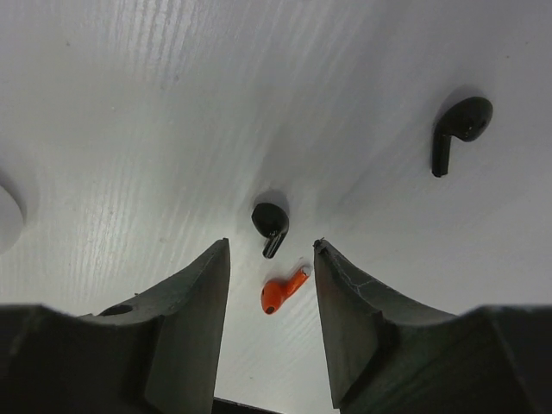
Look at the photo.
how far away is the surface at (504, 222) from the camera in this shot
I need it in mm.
About 152 millimeters from the camera.
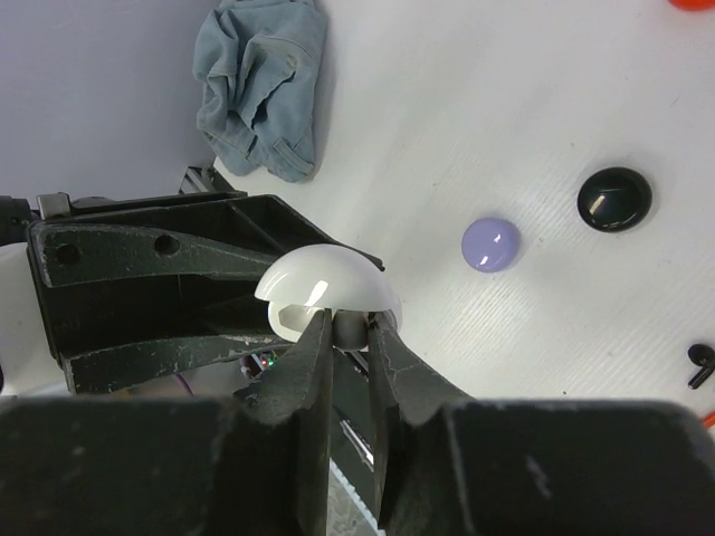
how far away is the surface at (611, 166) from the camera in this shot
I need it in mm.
About 335 millimeters from the camera.
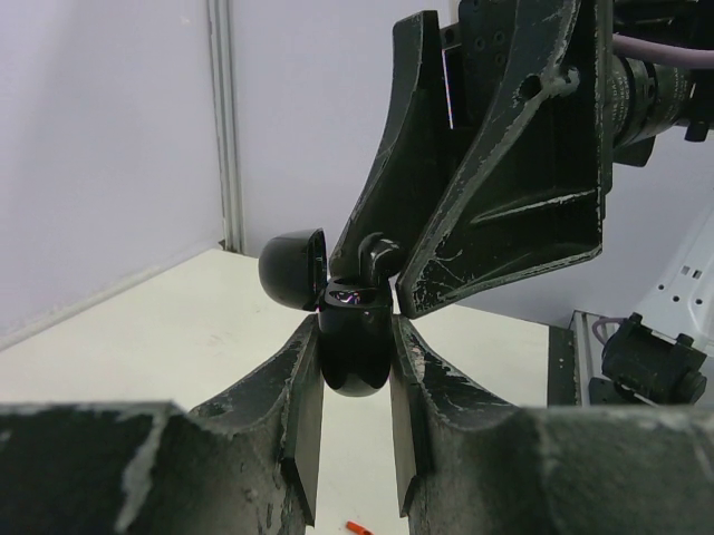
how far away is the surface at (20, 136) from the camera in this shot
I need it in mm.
About 561 millimeters from the camera.
